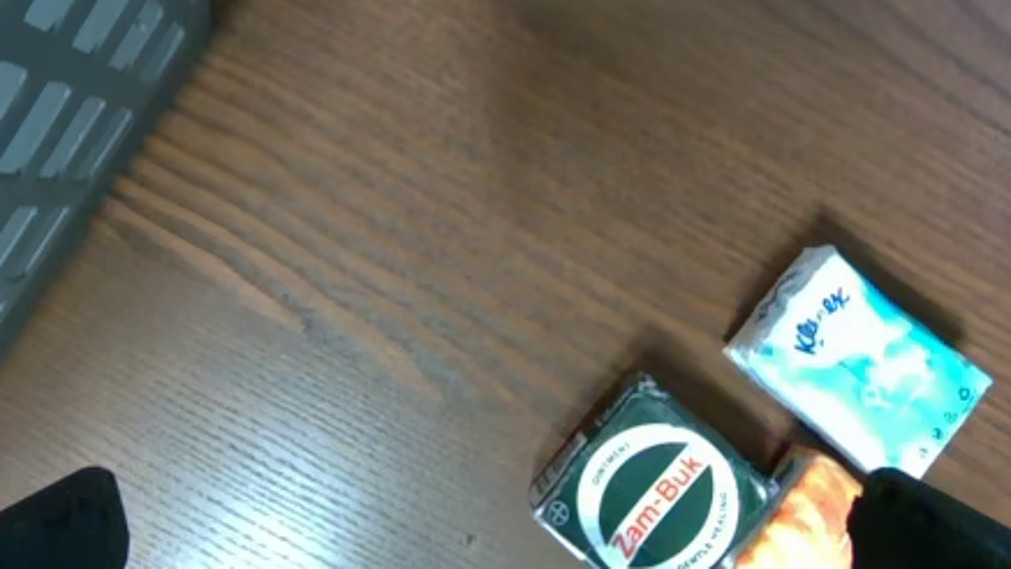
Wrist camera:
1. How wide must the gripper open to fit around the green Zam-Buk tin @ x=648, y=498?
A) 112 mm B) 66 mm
B
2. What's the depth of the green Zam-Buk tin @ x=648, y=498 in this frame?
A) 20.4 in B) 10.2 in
B
